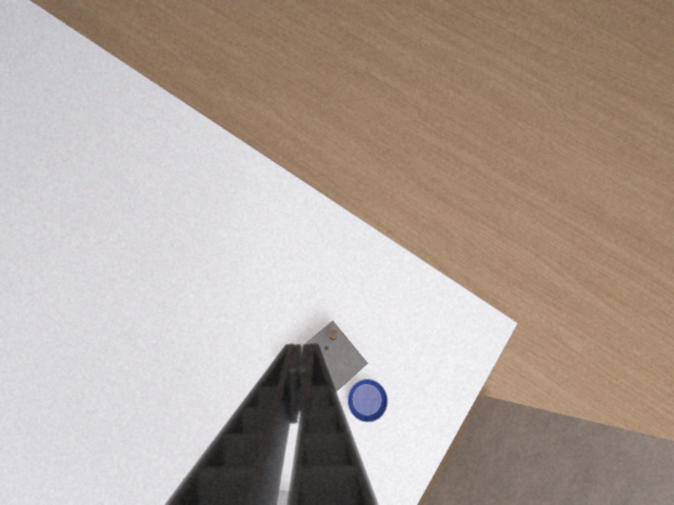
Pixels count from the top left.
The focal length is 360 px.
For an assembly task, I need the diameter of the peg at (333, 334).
roughly 1.0 centimetres
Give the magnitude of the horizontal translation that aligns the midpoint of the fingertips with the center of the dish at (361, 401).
roughly 7.8 centimetres
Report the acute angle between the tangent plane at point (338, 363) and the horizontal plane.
roughly 0°
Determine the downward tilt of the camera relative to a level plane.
roughly 73°
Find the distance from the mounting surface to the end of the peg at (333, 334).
roughly 4.1 centimetres
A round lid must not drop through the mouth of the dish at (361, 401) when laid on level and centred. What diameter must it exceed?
roughly 5.2 centimetres
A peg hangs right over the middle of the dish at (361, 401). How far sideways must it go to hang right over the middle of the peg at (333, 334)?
roughly 9.4 centimetres
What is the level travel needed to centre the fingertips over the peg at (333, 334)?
roughly 3.4 centimetres
